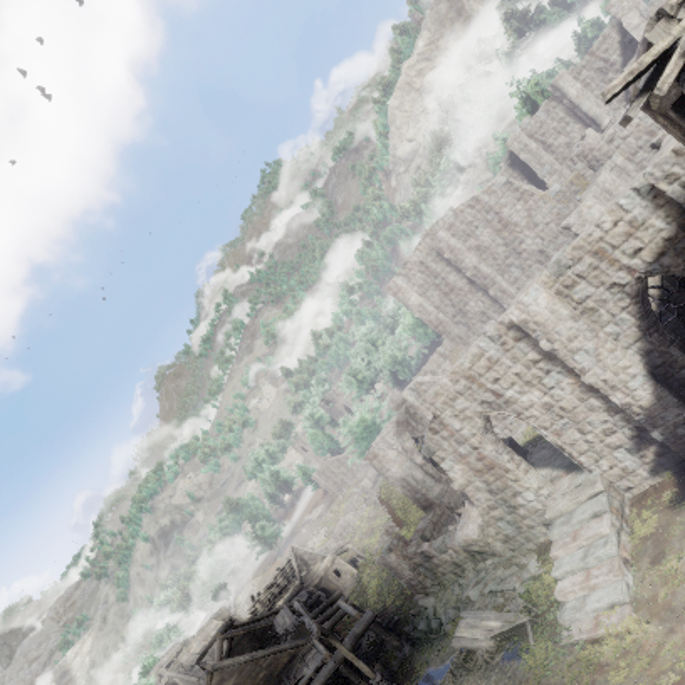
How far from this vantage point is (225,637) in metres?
33.1

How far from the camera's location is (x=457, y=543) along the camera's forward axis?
77.1 ft

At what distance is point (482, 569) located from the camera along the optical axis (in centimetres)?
2228

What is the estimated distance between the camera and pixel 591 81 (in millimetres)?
40129

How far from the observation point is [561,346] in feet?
56.2

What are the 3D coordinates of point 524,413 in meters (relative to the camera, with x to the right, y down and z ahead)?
(6.29, 2.61, 19.06)

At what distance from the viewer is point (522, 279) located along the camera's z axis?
37.8 metres

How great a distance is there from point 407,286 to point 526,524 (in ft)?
78.1

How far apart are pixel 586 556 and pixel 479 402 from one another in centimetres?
610

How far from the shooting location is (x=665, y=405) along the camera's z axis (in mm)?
16444

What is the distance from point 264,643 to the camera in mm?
37230

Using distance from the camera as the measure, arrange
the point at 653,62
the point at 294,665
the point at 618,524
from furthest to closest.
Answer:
the point at 294,665, the point at 618,524, the point at 653,62

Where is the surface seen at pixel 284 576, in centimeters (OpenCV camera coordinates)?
(-603, 2453, 5284)

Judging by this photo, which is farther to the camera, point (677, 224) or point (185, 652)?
point (185, 652)

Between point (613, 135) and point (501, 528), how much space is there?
75.3 ft

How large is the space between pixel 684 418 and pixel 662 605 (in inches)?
211

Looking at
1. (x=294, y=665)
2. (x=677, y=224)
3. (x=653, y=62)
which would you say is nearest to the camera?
(x=653, y=62)

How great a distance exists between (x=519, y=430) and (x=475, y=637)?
13.6 m

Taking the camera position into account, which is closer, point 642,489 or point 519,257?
point 642,489

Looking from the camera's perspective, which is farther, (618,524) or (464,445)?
(464,445)

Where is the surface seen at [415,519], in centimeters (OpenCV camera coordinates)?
(491, 1212, 3546)

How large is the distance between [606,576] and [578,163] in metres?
25.1

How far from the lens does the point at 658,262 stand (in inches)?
606
